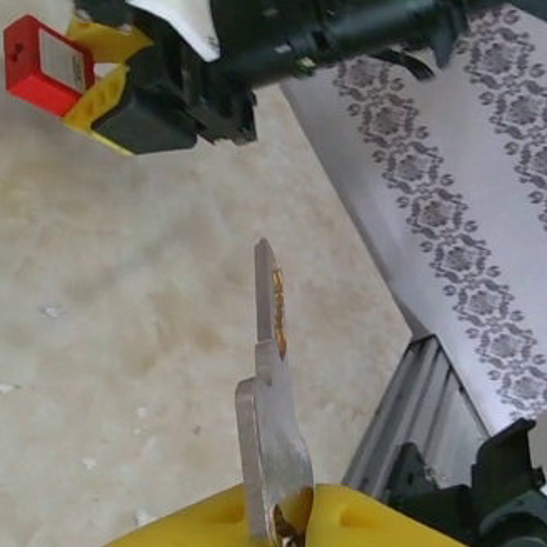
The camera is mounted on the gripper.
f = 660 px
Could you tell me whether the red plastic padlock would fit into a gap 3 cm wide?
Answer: no
